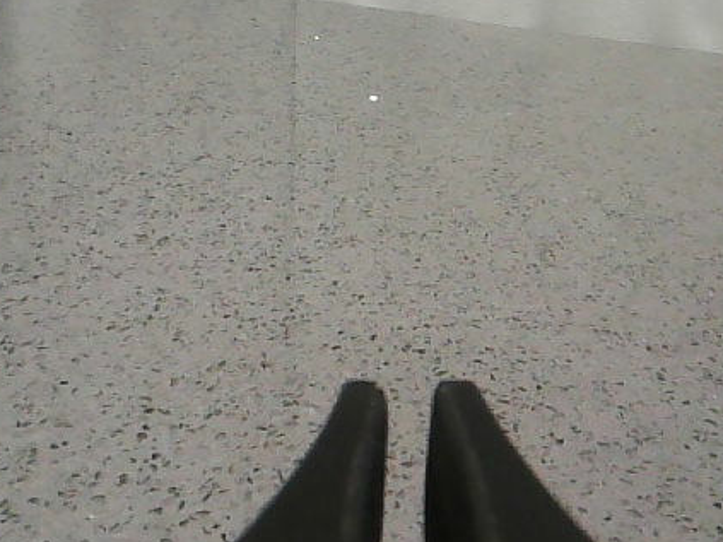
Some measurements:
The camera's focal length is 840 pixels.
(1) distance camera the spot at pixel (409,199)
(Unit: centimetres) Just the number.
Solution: 34.4
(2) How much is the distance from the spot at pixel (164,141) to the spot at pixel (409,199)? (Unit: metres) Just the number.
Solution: 0.113
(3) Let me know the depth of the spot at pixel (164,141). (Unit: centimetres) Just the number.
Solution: 37.2
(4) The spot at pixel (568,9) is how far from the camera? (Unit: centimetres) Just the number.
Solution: 58.5
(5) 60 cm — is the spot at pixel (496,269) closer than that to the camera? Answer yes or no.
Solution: yes
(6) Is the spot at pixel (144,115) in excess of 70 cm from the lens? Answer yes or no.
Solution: no
